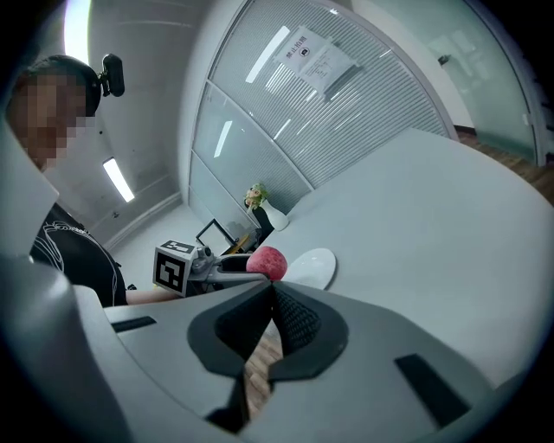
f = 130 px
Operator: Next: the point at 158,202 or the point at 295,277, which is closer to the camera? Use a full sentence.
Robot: Weighing the point at 158,202 against the point at 295,277 for camera distance, the nearer is the point at 295,277.
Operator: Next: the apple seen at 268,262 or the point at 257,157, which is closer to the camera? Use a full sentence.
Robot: Weighing the apple seen at 268,262 against the point at 257,157 for camera distance, the nearer is the apple seen at 268,262.
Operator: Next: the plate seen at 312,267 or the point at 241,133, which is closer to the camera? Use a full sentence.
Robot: Weighing the plate seen at 312,267 against the point at 241,133 for camera distance, the nearer is the plate seen at 312,267.
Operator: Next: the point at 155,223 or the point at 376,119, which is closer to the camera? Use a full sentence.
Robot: Weighing the point at 155,223 against the point at 376,119 for camera distance, the nearer is the point at 376,119.
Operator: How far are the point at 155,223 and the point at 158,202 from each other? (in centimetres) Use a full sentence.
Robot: A straight line from the point at 155,223 to the point at 158,202 would be 63.0 centimetres long.
